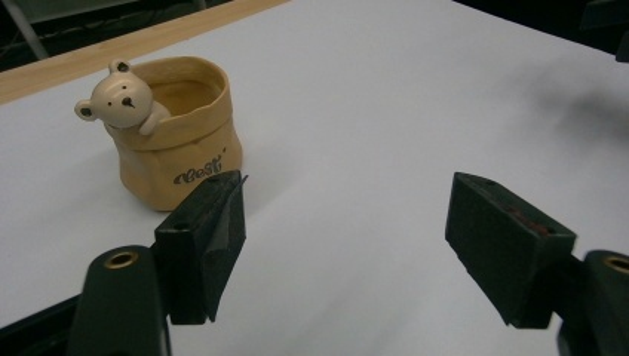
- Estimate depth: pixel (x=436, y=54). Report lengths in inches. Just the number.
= 16
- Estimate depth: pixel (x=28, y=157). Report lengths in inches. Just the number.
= 10
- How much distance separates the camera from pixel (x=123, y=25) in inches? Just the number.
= 70
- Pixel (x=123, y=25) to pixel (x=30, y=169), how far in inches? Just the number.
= 77
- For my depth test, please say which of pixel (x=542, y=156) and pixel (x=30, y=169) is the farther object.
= pixel (x=542, y=156)
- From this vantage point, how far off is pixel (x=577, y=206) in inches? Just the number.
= 10
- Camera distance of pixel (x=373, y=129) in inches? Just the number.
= 12
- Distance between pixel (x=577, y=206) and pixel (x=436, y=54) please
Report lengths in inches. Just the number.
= 9
